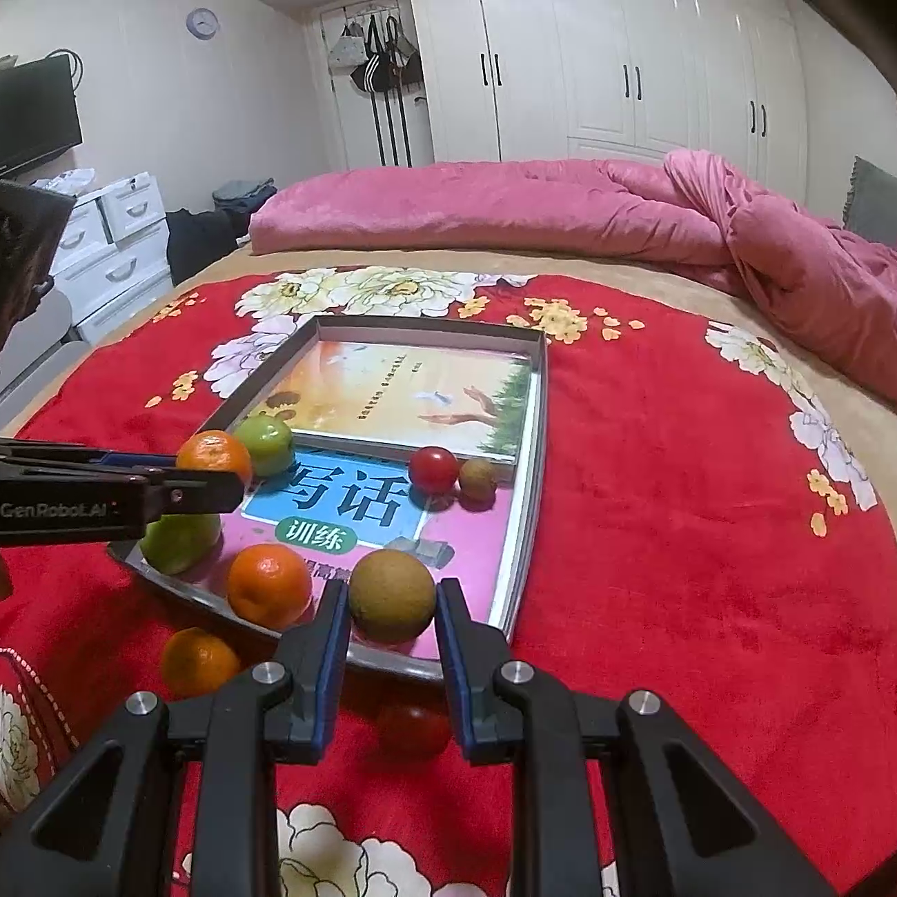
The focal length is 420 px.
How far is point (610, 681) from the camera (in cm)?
16.0
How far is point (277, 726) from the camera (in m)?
0.065
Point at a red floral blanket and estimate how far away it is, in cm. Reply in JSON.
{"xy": [719, 562], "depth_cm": 18.9}
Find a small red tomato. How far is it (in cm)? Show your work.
Position in the image: (432, 468)
Opposite edges: (408, 471), (459, 471)
Apparent span = 459 − 408 = 51 px
True span ≈ 3.0 cm
Distance from the camera = focal length × true span / apparent span = 420 × 3.0 / 51 = 24.7 cm
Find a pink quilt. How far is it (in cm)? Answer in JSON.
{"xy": [704, 210], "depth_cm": 51.3}
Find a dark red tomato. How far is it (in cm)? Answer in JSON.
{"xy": [412, 733], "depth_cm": 15.1}
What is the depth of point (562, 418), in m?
0.291
